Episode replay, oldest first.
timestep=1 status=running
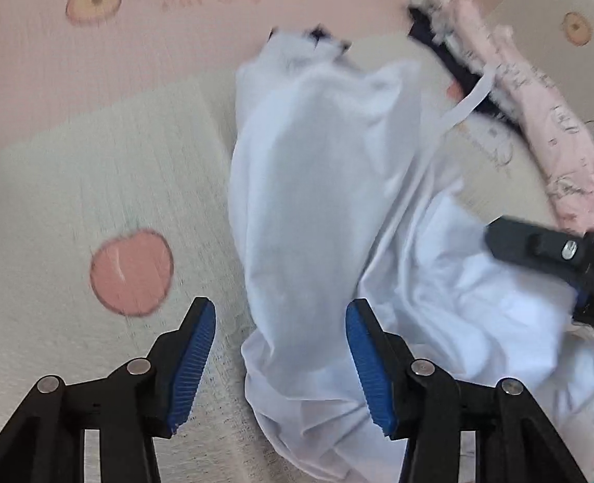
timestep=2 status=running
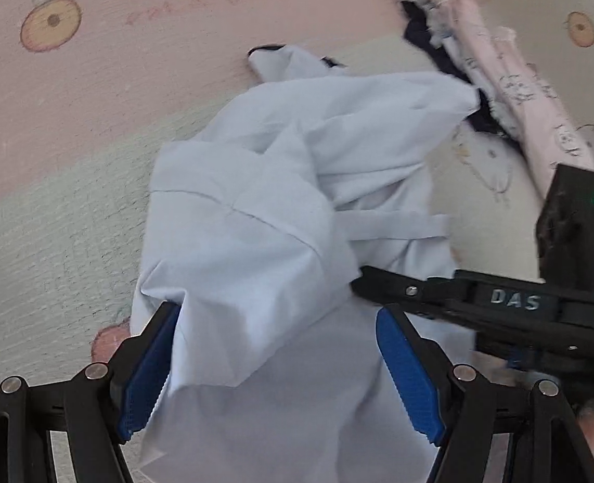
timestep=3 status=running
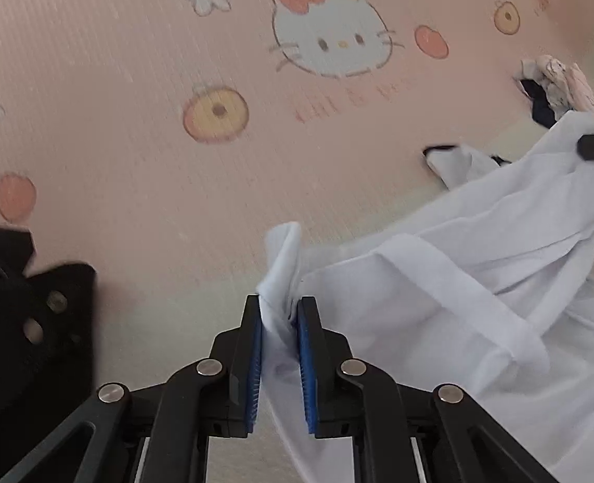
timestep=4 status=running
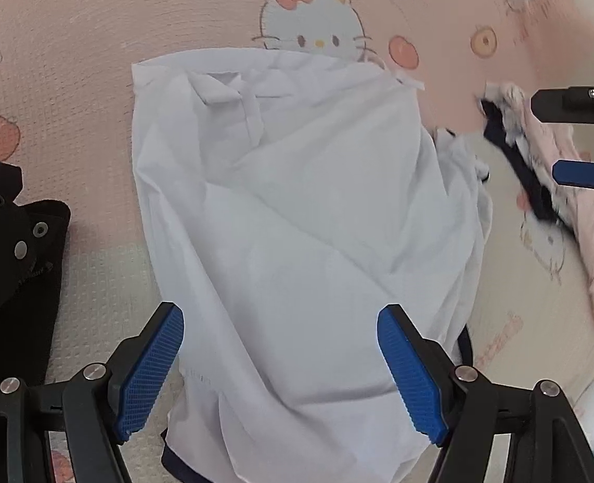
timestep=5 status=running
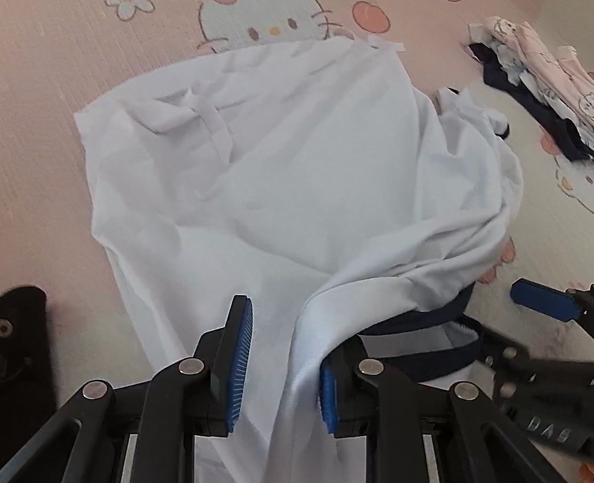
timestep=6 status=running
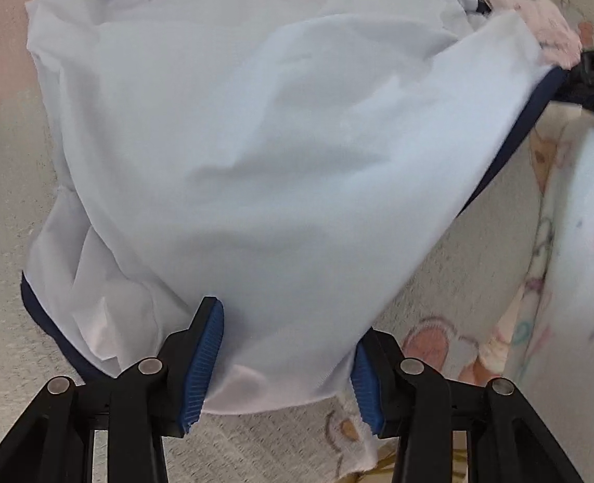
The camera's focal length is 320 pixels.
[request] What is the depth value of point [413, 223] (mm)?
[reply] Around 123 millimeters.
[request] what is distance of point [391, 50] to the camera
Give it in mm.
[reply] Around 165 millimeters.
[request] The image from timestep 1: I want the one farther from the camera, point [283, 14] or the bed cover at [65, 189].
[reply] Point [283, 14].
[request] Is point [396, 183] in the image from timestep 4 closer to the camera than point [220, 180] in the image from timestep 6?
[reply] No.
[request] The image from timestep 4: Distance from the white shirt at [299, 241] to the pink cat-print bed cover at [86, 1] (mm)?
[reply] Around 369 millimeters.
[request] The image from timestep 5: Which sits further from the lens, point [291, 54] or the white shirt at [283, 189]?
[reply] Point [291, 54].
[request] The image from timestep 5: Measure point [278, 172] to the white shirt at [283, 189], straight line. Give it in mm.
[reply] Around 18 millimeters.
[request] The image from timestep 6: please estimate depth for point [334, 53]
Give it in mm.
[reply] Around 147 millimeters.
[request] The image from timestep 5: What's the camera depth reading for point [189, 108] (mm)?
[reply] Around 276 millimeters.
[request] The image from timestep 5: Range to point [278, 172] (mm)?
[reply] Around 249 millimeters.
